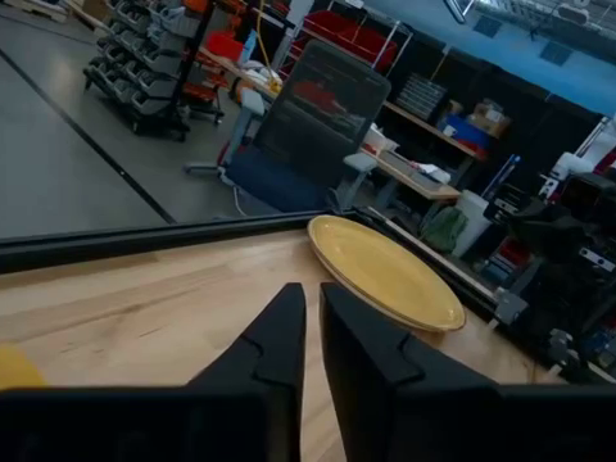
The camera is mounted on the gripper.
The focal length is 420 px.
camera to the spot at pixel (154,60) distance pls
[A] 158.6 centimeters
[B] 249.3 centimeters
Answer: [B]
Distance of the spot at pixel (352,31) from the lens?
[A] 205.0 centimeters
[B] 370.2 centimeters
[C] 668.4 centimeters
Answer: [B]
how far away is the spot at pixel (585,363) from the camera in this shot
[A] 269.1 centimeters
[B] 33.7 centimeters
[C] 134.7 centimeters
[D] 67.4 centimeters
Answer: [D]
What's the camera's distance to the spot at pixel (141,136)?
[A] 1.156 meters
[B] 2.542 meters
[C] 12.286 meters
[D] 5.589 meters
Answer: [B]
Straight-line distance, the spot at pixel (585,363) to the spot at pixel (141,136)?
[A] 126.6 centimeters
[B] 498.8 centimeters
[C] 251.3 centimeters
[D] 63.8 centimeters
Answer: [C]
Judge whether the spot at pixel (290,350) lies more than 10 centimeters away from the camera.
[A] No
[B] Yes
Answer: [A]
